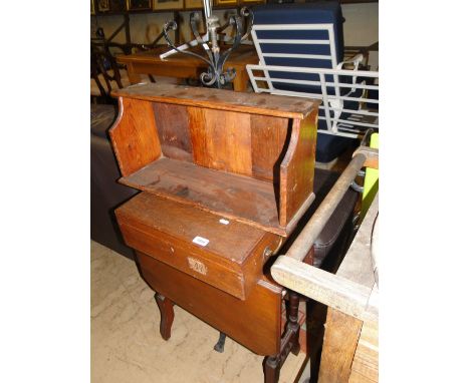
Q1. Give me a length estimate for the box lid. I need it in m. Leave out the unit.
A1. 0.42

